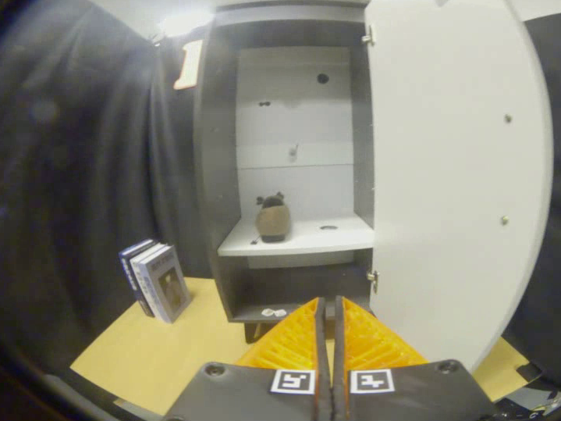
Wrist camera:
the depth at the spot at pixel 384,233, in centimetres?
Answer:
44.7 cm
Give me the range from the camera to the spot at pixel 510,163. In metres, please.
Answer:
0.139 m
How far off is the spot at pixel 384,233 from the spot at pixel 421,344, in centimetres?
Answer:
24.2 cm
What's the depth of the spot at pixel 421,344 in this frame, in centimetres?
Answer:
30.1 cm
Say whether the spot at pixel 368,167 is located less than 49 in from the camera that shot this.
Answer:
Yes
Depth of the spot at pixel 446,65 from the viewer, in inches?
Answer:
7.5 in
